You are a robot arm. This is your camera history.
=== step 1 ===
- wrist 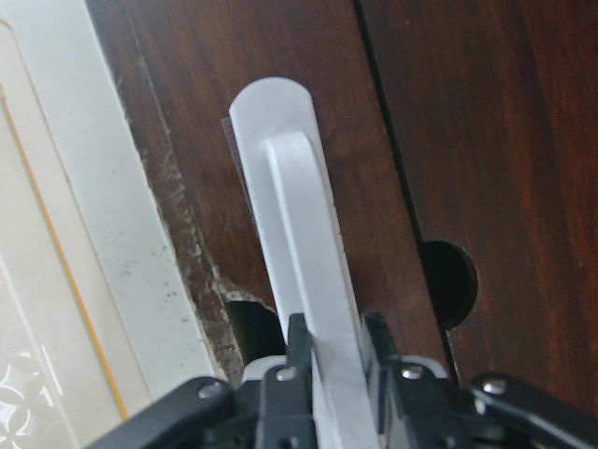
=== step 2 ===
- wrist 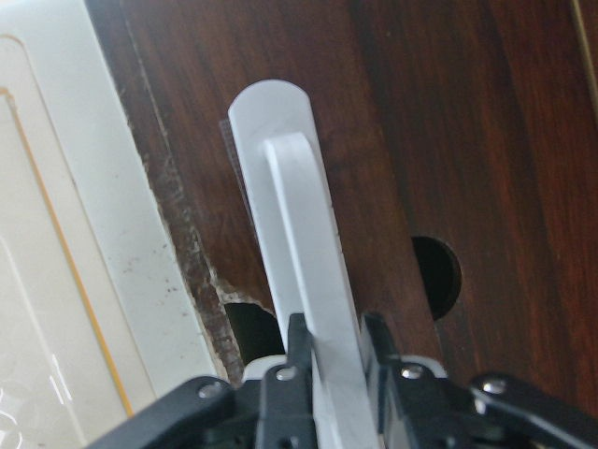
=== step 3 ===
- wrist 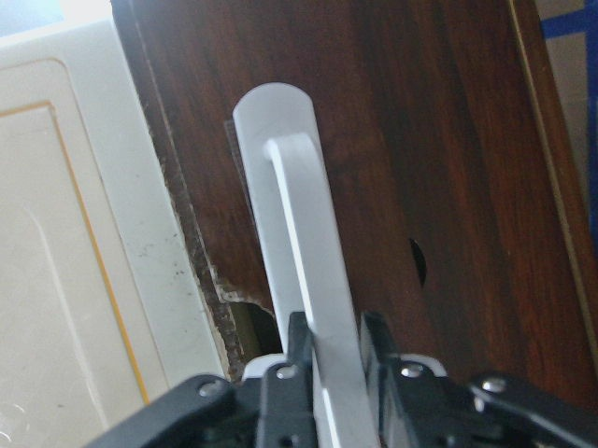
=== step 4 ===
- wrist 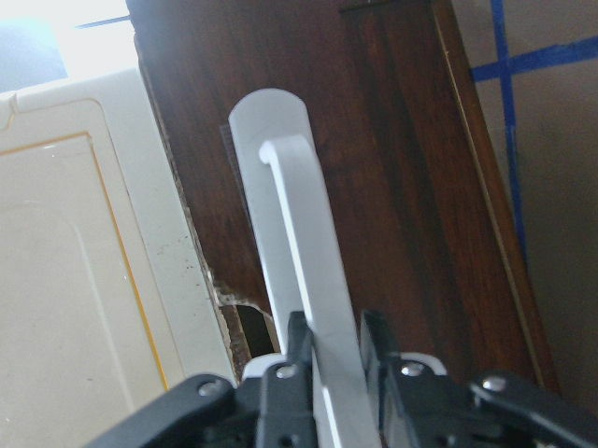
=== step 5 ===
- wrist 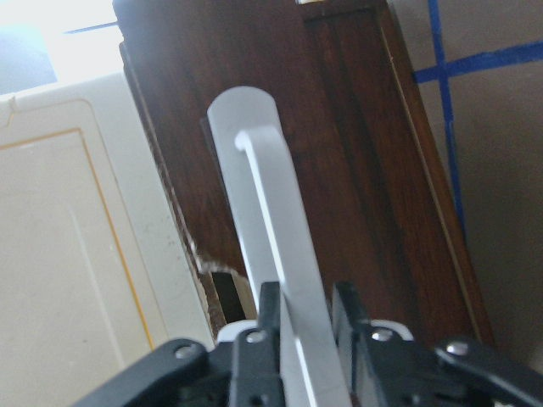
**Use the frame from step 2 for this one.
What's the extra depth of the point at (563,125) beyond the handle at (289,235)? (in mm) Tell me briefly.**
Around 54 millimeters, I think.

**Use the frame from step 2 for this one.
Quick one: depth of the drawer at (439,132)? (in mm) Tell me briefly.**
The drawer at (439,132) sits about 185 millimeters away.

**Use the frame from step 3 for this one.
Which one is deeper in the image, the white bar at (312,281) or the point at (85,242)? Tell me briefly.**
The point at (85,242) is farther.

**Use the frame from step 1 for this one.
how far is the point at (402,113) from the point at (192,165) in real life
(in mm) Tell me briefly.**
They're about 83 millimeters apart.

